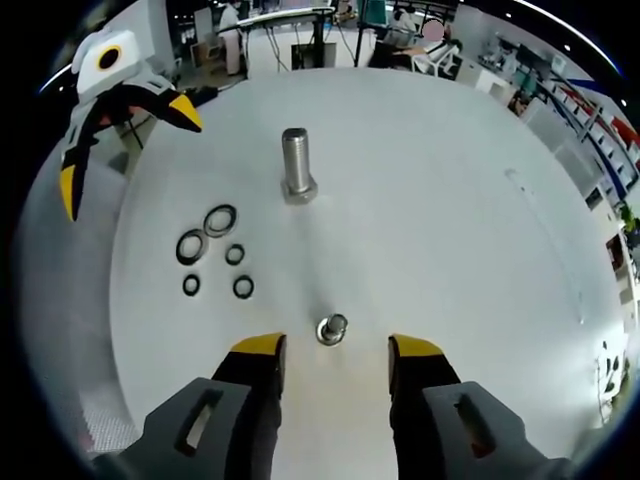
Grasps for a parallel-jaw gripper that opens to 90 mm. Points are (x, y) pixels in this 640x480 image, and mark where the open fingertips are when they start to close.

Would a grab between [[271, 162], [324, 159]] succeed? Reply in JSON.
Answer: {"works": true}

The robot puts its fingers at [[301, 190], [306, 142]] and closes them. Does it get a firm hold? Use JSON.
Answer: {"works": true}

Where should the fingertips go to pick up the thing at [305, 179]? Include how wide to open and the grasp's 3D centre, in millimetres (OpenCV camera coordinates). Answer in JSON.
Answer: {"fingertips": [[268, 150], [331, 179]], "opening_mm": 65, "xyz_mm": [-25, -64, 159]}

